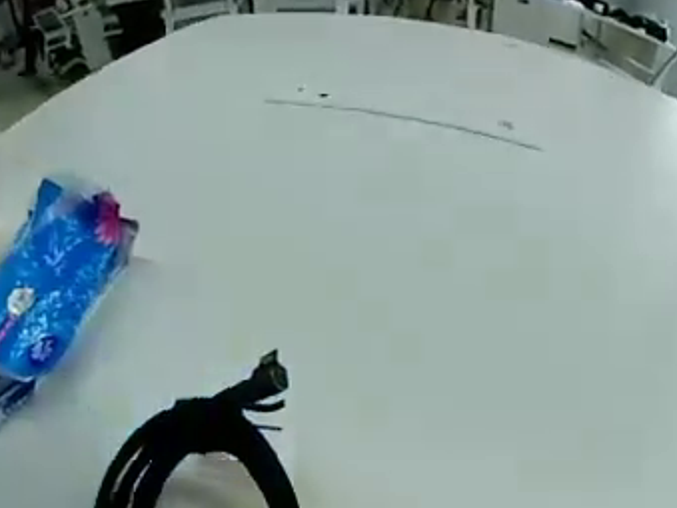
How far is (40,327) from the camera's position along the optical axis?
18.7 cm

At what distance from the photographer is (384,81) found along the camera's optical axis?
50.1cm

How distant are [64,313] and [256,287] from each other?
0.369 ft

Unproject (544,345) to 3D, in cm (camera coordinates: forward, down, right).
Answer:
(20.9, 4.5, 11.5)

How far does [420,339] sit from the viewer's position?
211 millimetres

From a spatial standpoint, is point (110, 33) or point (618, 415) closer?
point (618, 415)

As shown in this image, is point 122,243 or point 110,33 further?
point 110,33

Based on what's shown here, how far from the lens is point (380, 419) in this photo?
0.178 m

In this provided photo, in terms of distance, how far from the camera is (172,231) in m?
0.278

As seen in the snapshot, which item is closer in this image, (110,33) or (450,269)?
(450,269)

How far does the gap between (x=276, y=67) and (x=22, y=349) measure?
1.632ft

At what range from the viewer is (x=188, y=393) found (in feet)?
0.607

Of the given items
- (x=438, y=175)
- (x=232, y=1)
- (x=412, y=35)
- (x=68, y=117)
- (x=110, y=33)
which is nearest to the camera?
(x=438, y=175)

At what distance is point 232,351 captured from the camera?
20.4 centimetres

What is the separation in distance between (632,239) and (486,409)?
0.220m

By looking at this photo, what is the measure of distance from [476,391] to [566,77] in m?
0.652

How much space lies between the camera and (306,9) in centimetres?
232.0

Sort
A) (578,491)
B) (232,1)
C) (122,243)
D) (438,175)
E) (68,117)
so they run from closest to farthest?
(578,491) → (122,243) → (438,175) → (68,117) → (232,1)

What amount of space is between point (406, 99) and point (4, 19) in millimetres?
5432

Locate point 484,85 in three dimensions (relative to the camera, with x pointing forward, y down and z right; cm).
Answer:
(51.4, -23.1, 19.9)

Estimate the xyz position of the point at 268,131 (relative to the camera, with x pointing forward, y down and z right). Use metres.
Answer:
(0.391, -0.120, -0.064)

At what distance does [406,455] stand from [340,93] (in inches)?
15.88

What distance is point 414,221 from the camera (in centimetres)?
28.4
